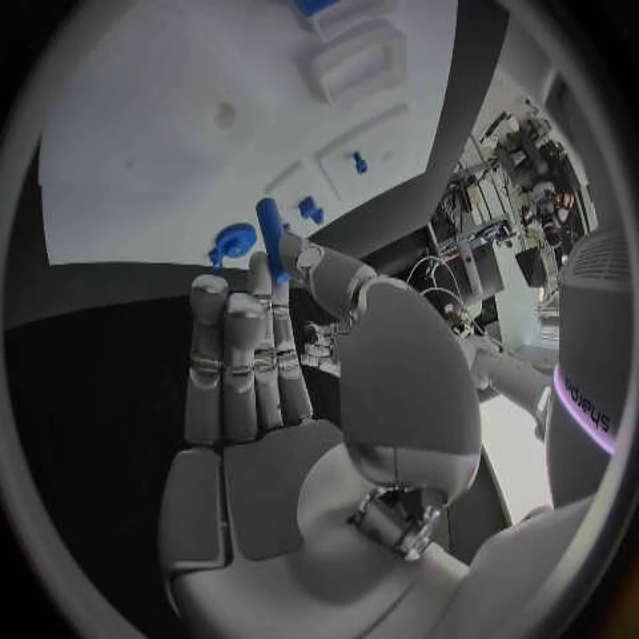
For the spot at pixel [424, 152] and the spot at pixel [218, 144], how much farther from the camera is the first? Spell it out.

Eight centimetres

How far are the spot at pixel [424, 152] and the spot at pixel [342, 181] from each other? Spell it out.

Thirteen centimetres

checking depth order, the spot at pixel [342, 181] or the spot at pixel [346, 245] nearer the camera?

The spot at pixel [342, 181]

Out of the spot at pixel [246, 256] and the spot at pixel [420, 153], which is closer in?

The spot at pixel [420, 153]

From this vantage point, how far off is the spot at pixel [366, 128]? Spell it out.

Fourteen centimetres

